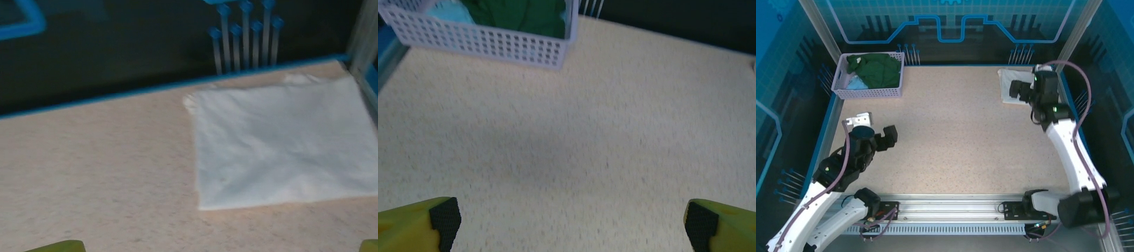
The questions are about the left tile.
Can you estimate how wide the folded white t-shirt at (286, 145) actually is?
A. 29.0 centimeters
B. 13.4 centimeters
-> A
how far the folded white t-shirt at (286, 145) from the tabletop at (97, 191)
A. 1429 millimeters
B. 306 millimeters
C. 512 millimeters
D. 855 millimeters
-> B
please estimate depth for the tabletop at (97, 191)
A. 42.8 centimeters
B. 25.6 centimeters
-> A
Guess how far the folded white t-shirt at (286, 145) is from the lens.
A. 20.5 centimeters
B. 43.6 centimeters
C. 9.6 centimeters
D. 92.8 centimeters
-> B
